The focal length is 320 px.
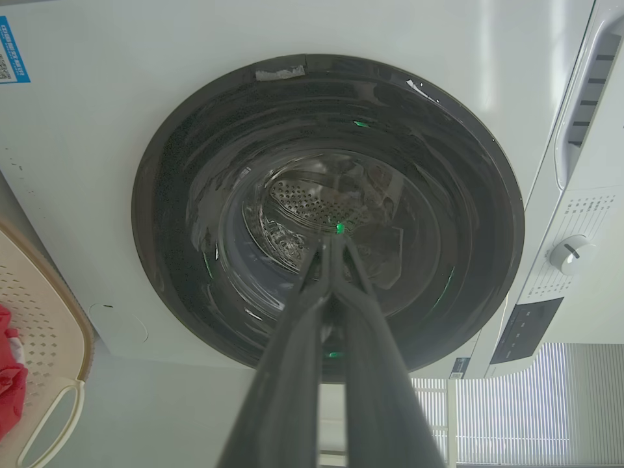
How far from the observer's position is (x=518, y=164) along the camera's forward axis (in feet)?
1.188

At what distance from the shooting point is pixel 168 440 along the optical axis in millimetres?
932

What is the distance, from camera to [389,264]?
0.486 meters

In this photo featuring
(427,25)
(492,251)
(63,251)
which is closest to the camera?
(427,25)

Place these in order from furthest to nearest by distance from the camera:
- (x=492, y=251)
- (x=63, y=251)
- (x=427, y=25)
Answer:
(x=63, y=251) → (x=492, y=251) → (x=427, y=25)

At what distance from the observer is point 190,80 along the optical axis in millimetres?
344

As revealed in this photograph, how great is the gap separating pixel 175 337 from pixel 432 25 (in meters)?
0.634

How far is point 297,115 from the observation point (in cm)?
32.8

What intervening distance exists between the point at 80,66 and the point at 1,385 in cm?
38.9

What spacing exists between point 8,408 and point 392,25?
2.037ft

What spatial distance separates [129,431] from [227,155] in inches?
30.29

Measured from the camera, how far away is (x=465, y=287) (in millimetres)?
428

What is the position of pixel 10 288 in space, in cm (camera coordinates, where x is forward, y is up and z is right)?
(42.7, -7.0, -38.9)

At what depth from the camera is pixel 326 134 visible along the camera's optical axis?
34.5 cm

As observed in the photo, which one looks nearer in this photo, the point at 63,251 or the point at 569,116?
the point at 569,116

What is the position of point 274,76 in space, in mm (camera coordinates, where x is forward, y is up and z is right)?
(298, 148, -35)

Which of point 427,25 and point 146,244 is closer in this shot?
point 427,25

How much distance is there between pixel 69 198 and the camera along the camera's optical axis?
46.8 cm

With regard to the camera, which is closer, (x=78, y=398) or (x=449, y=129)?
(x=449, y=129)

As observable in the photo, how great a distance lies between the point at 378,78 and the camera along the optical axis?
11.63 inches

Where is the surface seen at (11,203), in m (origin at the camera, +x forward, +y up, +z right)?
(0.493, 0.045, -0.451)

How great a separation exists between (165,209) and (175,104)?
0.129 m

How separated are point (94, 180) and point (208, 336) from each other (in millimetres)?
281
